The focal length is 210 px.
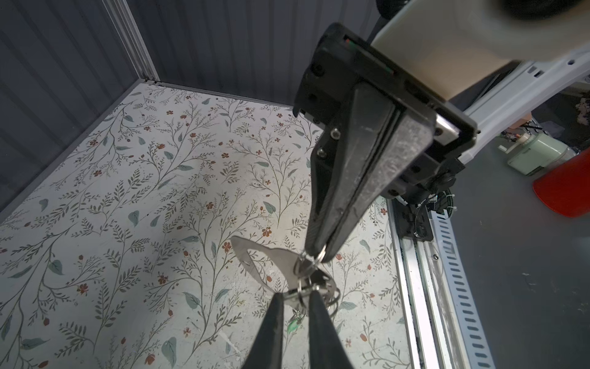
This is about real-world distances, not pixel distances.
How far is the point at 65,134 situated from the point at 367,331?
0.73 m

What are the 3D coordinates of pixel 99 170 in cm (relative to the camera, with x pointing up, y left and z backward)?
(2.8, 41.2, -43.5)

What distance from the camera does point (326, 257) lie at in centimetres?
9.7

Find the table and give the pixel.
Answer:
(292, 326)

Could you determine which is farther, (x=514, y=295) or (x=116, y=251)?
(x=514, y=295)

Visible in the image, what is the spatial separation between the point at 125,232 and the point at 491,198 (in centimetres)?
78.8

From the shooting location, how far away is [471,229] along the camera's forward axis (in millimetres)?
445

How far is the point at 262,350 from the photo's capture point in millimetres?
63

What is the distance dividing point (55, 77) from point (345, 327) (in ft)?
2.40

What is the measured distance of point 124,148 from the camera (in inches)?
18.61

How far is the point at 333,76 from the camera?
0.356ft

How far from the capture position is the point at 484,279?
0.39 metres

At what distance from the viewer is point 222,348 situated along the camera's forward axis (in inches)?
11.63

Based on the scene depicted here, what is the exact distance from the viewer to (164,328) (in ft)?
0.99

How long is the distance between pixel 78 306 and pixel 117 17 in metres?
0.64

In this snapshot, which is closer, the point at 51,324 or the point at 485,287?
the point at 51,324

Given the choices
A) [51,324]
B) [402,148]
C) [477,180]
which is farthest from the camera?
[477,180]

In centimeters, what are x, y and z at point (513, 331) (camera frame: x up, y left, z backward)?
(-23.0, -36.7, -34.6)

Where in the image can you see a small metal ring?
(303, 289)
